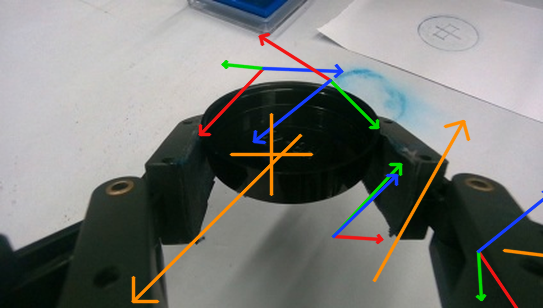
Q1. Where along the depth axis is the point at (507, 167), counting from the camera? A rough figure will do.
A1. 0.14 meters.

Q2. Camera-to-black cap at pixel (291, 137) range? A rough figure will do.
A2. 0.09 meters.

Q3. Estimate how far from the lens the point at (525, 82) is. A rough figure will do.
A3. 0.17 meters.

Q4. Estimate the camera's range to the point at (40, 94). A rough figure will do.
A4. 0.20 meters.

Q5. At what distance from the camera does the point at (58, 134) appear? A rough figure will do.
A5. 0.18 meters.

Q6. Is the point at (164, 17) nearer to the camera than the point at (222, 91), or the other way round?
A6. The point at (222, 91).

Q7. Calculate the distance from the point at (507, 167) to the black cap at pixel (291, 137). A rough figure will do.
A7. 0.12 meters.

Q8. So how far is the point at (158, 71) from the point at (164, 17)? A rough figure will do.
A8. 0.07 meters.

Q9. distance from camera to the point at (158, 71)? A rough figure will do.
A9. 0.20 meters.

